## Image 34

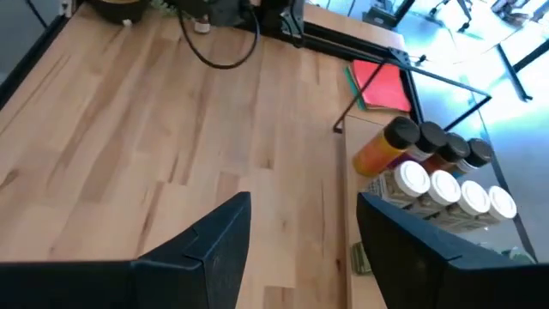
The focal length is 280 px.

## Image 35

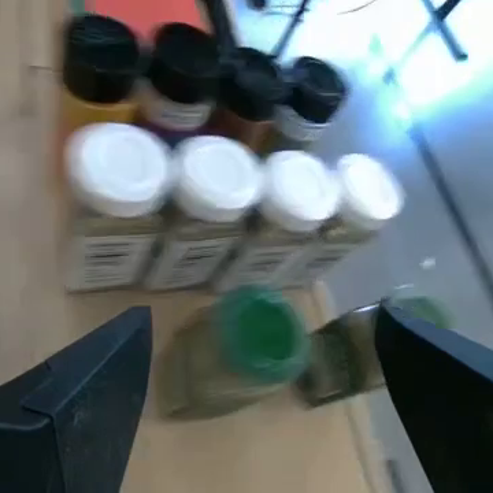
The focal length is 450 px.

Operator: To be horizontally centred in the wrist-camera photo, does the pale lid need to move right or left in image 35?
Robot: right
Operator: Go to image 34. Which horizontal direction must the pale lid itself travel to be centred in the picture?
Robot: left
